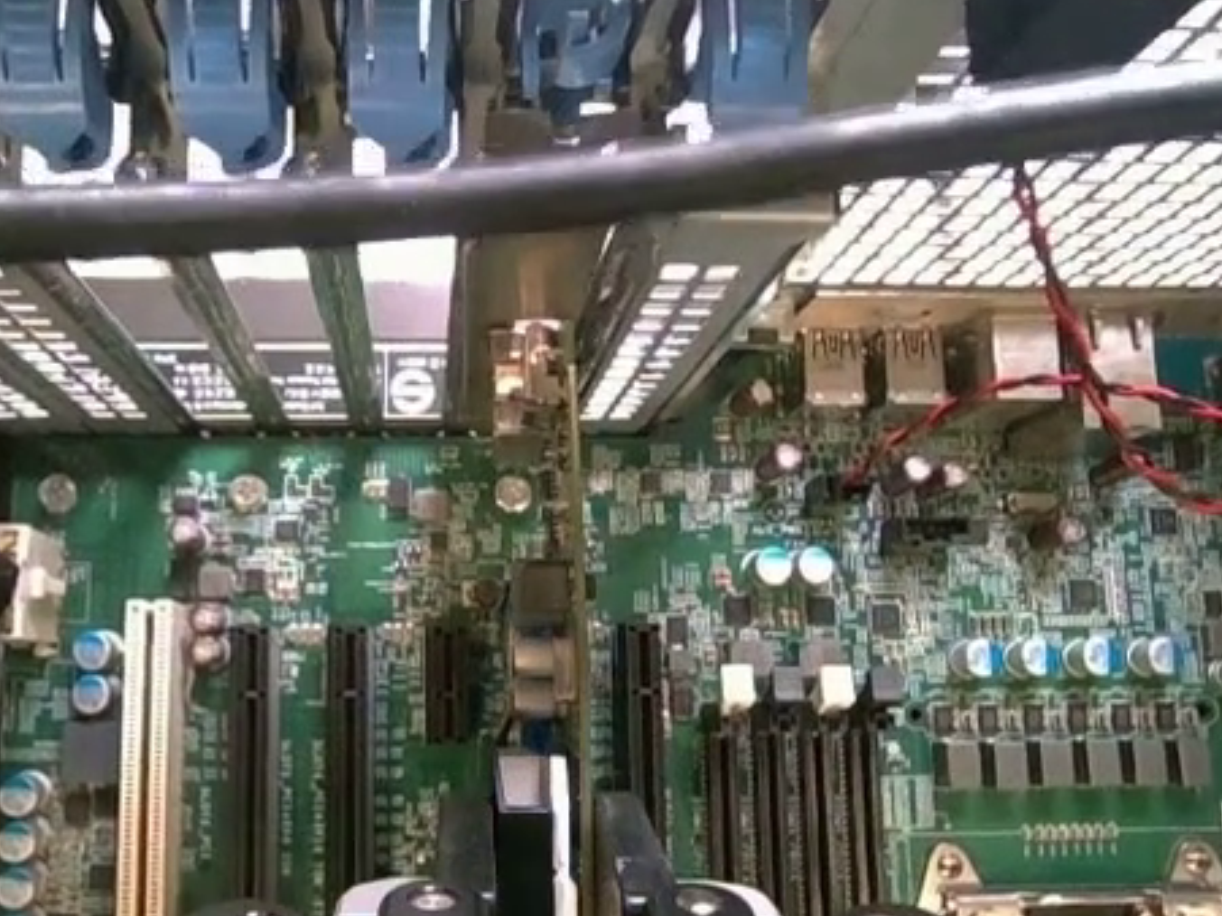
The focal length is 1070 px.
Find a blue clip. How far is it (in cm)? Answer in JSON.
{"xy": [228, 96], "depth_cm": 11.8}
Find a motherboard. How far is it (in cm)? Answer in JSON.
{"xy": [957, 687], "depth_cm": 23.4}
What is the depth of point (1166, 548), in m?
0.241
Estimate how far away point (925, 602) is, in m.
0.237
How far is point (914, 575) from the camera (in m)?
0.238
